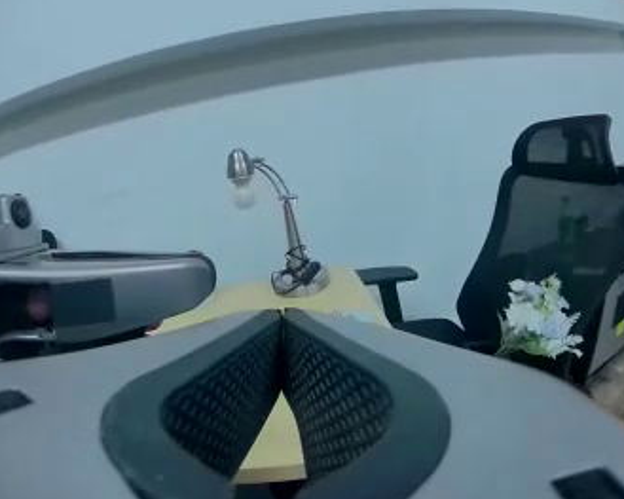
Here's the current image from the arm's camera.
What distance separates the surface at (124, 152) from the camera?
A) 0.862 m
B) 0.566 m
A
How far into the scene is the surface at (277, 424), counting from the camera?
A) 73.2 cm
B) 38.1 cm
B
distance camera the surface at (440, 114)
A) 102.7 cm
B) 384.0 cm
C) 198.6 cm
A
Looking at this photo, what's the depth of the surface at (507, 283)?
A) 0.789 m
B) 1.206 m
A
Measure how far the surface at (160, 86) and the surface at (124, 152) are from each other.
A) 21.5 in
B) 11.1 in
B
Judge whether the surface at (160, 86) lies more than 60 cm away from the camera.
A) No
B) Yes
B
